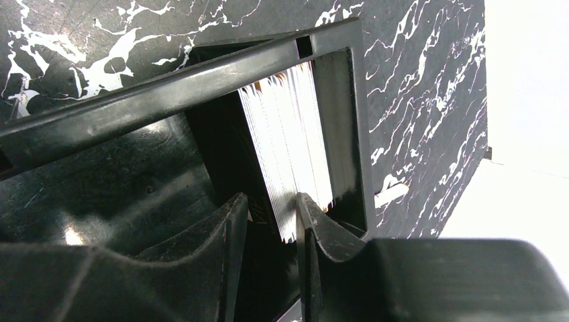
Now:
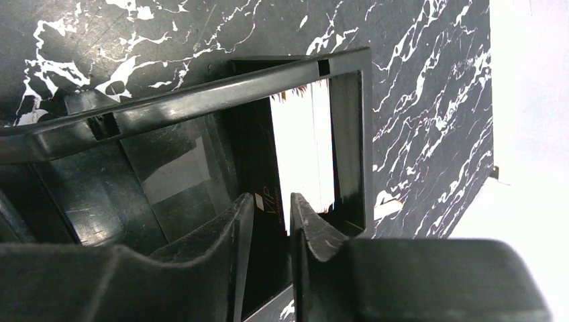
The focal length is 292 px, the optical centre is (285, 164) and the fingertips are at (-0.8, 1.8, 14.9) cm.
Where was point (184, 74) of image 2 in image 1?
[189, 50]
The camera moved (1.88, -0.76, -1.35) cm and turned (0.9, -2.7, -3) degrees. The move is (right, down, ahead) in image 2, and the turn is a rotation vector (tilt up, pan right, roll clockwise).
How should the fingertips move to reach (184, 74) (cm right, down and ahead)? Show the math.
Same point in image 1: (189, 50)
Lens distortion: small
Corrected for the turn = (189, 50) rotated by (-0.9, 2.7, 3) degrees = (210, 52)
Parallax in x = 210 - 184 = 26 px
Pixels from centre = 210 - 285 = -75 px
Depth = (focal length · move right - pixels from centre · move ahead) / parallax = (292 · 1.88 - (-75) · (-1.35)) / 26 = (548.96 - 101.25) / 26 = 447.71 / 26 = 17.2 cm
Right of the camera = (x - centre x) · depth / focal length = (184 - 285) · 17.2 / 292 = -5.9 cm
Down from the camera = (y - centre y) · depth / focal length = (74 - 164) · 17.2 / 292 = -5.3 cm
From the fingertips = (right, down, depth) - fingertips = (-5.9, -5.3, 17.2) - (-0.8, 1.8, 14.9) = (-5.1, -7.1, 2.3) cm
Between the fingers? no
